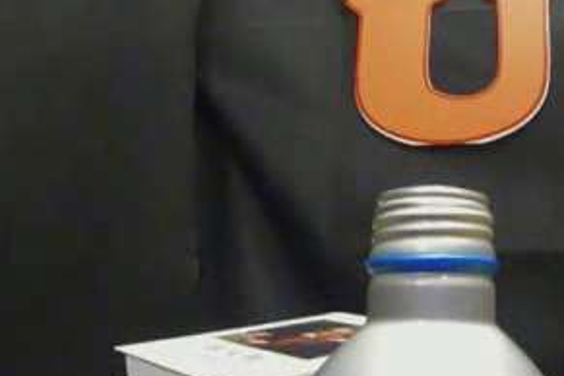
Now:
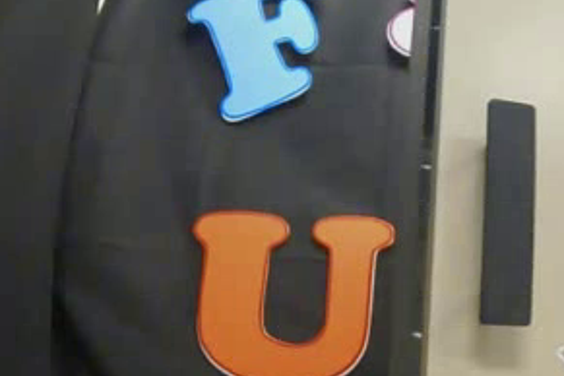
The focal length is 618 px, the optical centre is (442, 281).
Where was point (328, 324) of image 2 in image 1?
[502, 72]
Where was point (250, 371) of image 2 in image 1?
[418, 130]
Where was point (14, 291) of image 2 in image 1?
[151, 81]
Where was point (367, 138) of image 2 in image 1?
out of view
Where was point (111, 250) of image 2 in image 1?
[258, 36]
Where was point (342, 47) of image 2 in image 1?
out of view
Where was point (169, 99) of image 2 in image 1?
out of view
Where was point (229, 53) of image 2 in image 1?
out of view
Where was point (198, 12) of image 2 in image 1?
out of view
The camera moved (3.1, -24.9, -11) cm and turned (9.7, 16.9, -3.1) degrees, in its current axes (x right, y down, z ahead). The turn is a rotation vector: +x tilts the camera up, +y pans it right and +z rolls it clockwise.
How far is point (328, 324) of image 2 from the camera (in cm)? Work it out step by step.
In image 1: (502, 72)
Lens distortion: too large to triangulate
Depth by eye ≈ 90.5 cm
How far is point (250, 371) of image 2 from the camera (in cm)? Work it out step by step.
In image 1: (418, 130)
Lens distortion: too large to triangulate
Depth by eye ≈ 89.1 cm
